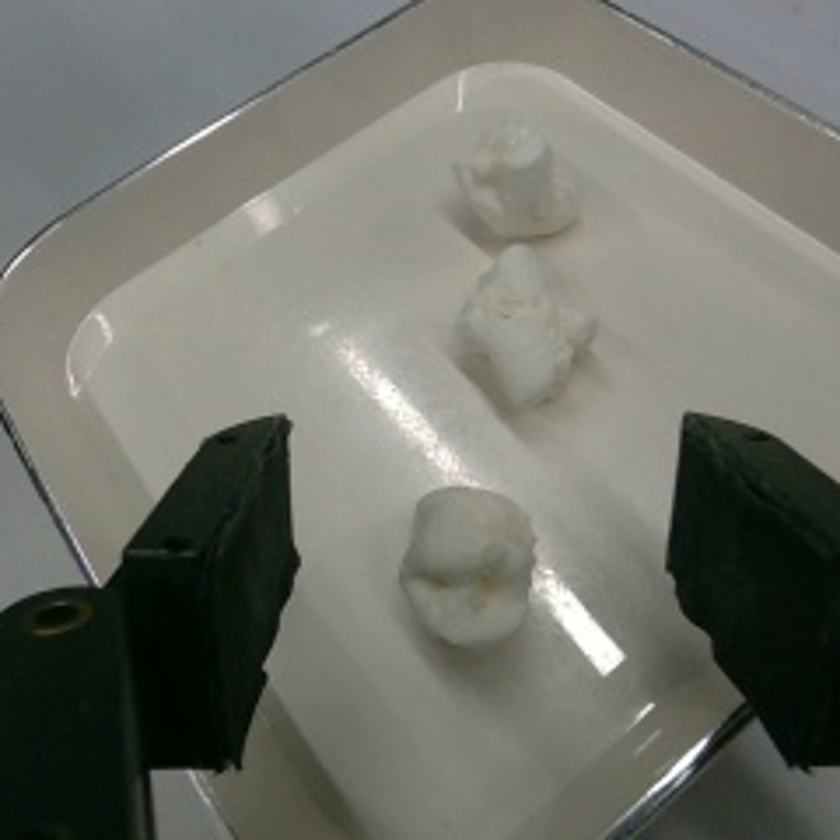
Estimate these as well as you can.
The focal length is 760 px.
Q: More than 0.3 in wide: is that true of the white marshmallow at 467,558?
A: Yes.
